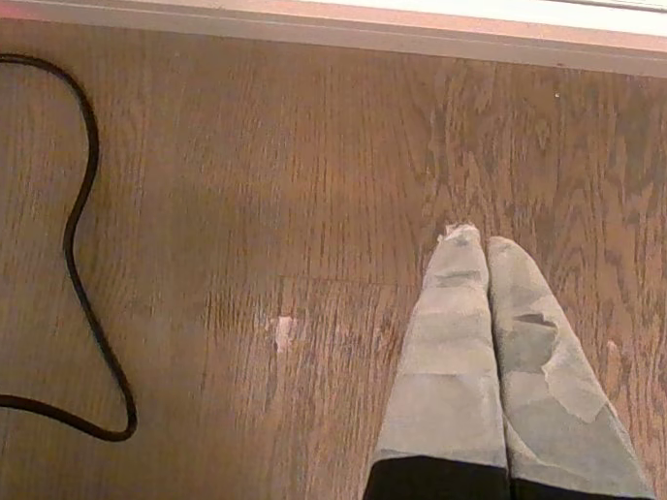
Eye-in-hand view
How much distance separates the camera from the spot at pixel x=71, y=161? From the look of it, the spot at pixel x=71, y=161 is 62.8 centimetres from the camera.
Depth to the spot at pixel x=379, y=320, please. The spot at pixel x=379, y=320 appears at a camera distance of 58.3 centimetres.
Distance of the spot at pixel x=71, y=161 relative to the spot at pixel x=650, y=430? The distance of the spot at pixel x=650, y=430 from the spot at pixel x=71, y=161 is about 60.3 centimetres.
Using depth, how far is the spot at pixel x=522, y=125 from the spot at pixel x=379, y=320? distance from the spot at pixel x=522, y=125 to the spot at pixel x=379, y=320 is roughly 22.9 centimetres
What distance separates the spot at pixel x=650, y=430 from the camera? Along the camera's viewing axis, the spot at pixel x=650, y=430 is 54.7 centimetres out.
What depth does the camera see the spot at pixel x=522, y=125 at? The depth of the spot at pixel x=522, y=125 is 58.2 centimetres.
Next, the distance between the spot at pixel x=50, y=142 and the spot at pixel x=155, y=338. The spot at pixel x=50, y=142 and the spot at pixel x=155, y=338 are 20.9 centimetres apart.
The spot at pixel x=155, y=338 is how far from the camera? The camera sees the spot at pixel x=155, y=338 at a depth of 60.6 centimetres.
